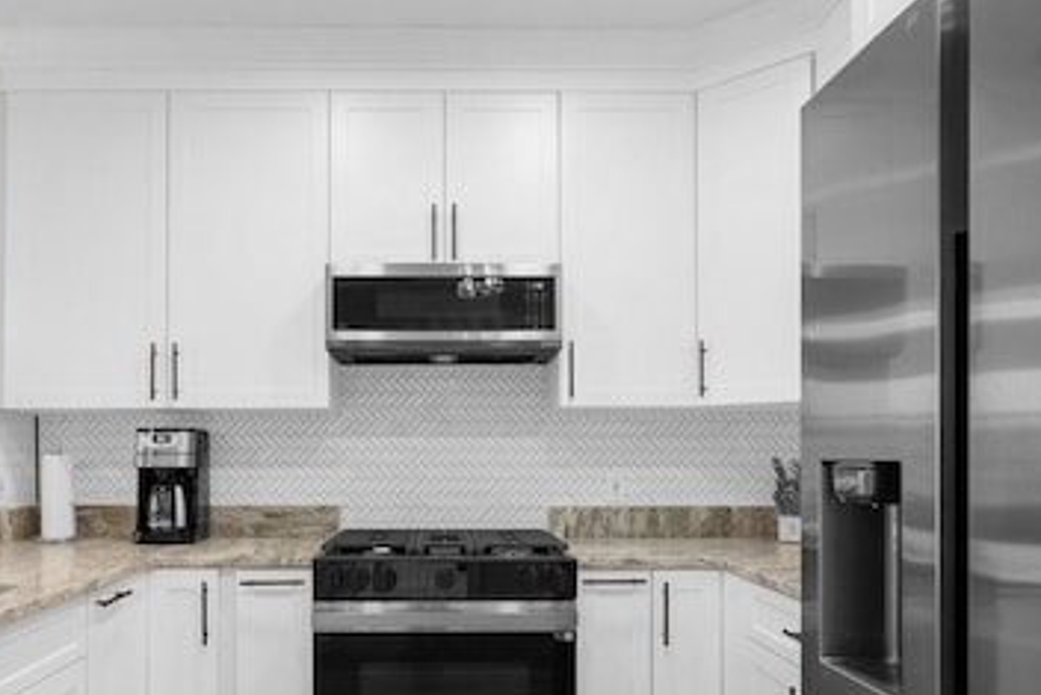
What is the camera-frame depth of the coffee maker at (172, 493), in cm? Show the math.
Opposite edges: (172, 427), (172, 544)
True size across the line of sight ≈ 39.3 cm
Size in pixels = 544 − 427 = 117 px
Focal length ≈ 1030 px
Depth = focal length × true size / size in pixels = 1030 × 39.3 / 117 = 346.0 cm
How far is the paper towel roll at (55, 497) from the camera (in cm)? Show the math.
Opposite edges: (58, 453), (57, 542)
True size across the line of sight ≈ 31.3 cm
Size in pixels = √((58 − 57)² + (542 − 453)²) = 89 px
Depth = focal length × true size / size in pixels = 1030 × 31.3 / 89 = 362.2 cm
